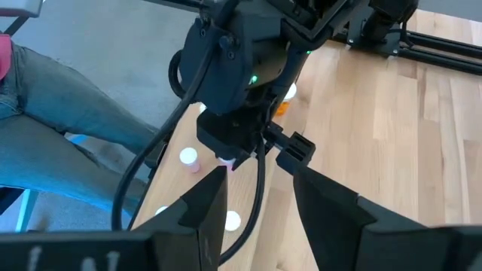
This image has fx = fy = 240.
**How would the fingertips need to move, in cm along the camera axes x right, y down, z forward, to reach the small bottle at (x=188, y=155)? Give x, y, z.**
-9.3, 1.4, 26.6

